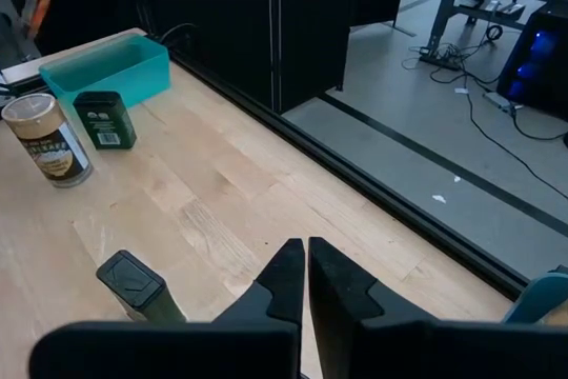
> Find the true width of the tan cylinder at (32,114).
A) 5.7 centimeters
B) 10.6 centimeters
A
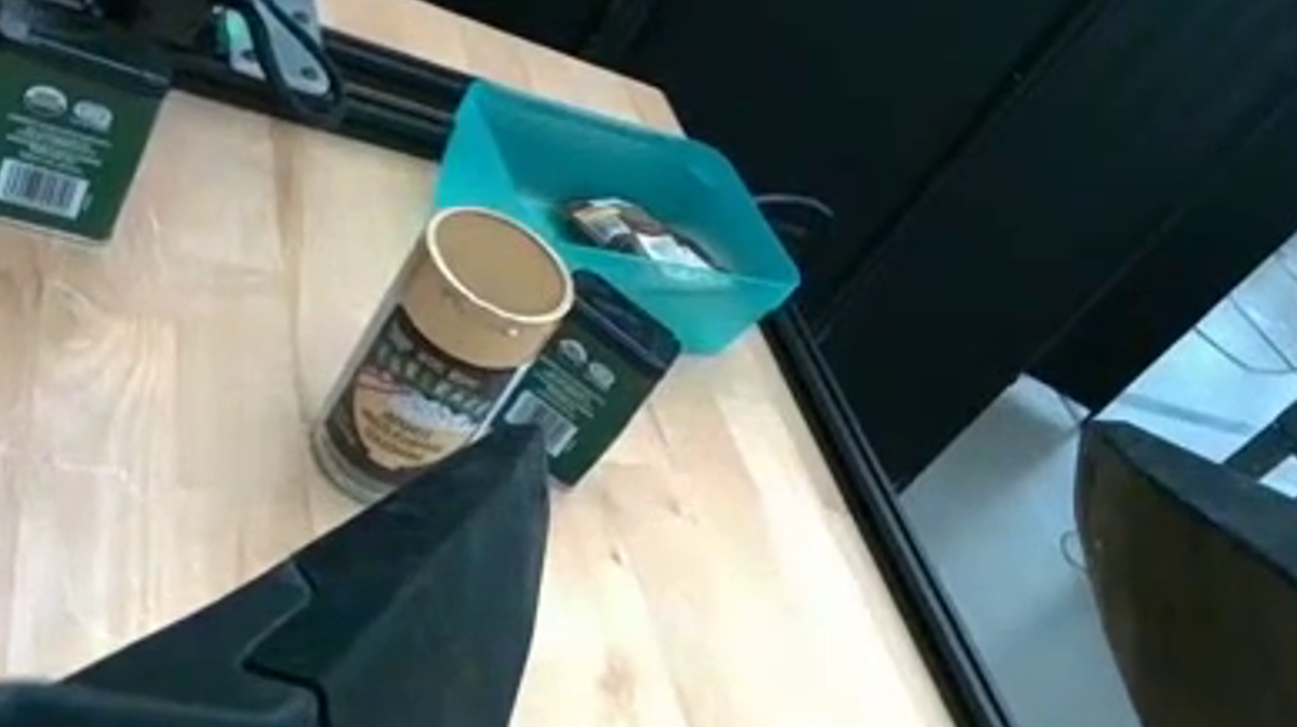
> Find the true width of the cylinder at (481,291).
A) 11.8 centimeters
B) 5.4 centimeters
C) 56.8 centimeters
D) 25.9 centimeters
B
